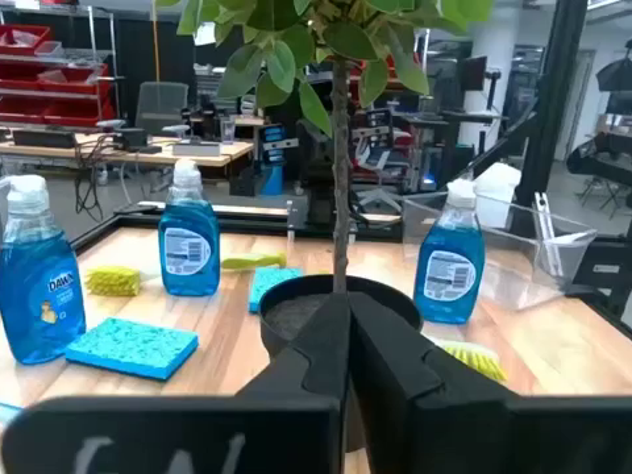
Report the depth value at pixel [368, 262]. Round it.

0.7m.

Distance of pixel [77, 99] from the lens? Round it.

4.5m.

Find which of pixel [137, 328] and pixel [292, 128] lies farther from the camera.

Pixel [292, 128].

